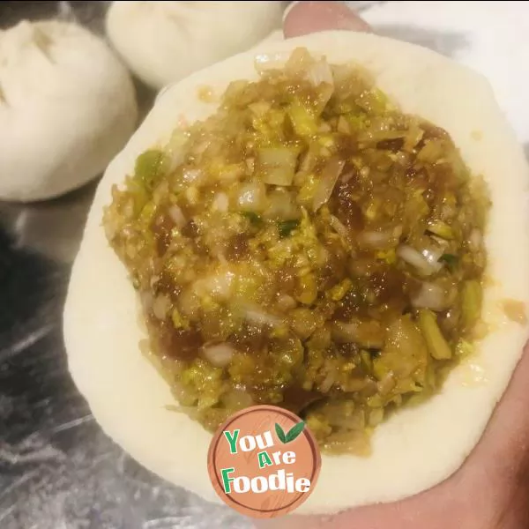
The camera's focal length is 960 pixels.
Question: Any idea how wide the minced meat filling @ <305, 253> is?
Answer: 8.2 cm

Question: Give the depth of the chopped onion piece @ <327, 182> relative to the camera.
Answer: 20.6 cm

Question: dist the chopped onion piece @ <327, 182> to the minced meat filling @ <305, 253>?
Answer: 1.7 cm

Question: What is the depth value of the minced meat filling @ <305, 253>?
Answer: 20.1 cm

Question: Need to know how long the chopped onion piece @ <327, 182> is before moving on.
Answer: 1.2 cm

